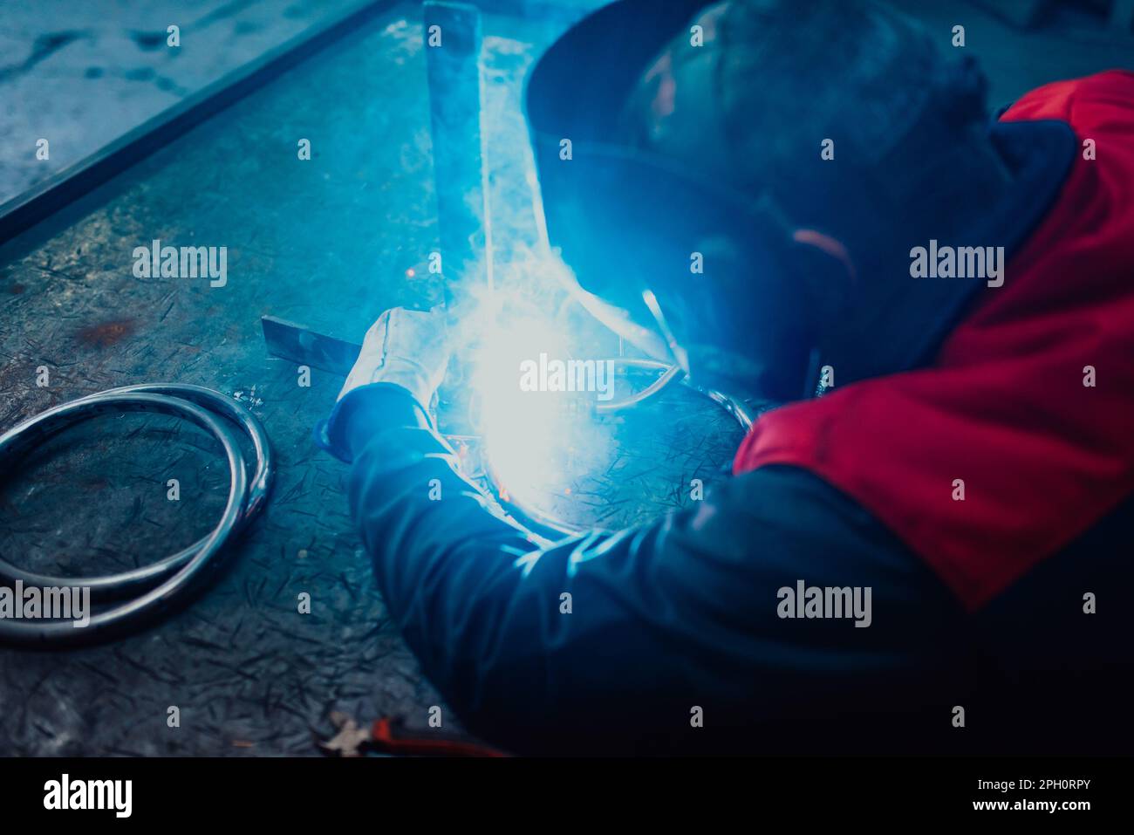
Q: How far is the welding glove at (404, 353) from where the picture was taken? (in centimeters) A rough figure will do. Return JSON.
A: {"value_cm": 71}
